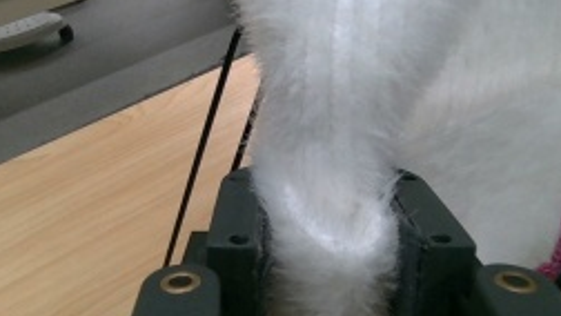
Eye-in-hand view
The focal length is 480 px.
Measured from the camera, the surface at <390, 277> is three inches away.
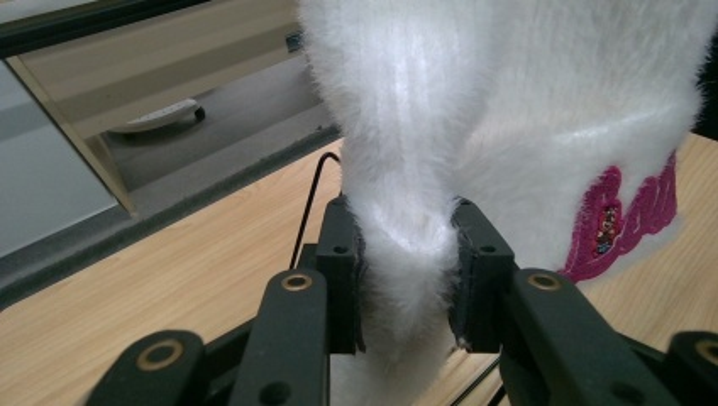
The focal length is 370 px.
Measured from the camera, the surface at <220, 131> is sixty-seven inches away.
